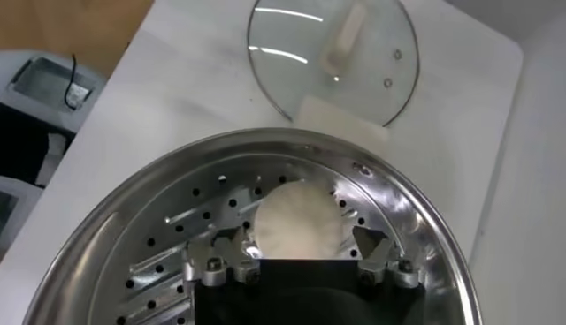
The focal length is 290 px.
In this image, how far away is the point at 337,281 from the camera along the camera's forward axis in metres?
0.14

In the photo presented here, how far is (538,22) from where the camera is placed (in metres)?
0.54

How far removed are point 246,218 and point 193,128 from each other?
7.90 inches

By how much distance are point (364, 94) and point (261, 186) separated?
271 millimetres

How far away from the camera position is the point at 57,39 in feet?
3.52

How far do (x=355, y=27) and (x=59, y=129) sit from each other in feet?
2.75

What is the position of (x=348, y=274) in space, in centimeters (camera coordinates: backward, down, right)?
(-14.9, 5.7, 3.2)

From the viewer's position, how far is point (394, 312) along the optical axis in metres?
0.13

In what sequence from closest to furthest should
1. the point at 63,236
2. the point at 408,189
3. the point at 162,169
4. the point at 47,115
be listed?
the point at 162,169 → the point at 408,189 → the point at 63,236 → the point at 47,115

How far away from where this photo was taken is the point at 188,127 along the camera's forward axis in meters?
0.40

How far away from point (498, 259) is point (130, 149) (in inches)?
21.35

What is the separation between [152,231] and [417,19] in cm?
51.6

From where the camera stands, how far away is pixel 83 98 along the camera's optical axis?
0.90 metres

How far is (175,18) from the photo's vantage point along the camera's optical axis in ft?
1.38

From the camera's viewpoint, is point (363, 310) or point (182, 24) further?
point (182, 24)

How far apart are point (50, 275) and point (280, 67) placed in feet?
1.19

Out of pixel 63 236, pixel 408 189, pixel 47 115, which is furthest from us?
pixel 47 115

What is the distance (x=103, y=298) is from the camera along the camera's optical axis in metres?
0.22

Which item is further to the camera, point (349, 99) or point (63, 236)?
point (349, 99)

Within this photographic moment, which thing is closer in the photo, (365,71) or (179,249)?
(179,249)

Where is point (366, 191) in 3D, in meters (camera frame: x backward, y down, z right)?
(-0.262, 0.025, 0.073)

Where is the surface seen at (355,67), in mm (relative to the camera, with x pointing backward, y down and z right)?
(-455, -151, 110)

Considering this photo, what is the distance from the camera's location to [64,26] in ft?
3.55
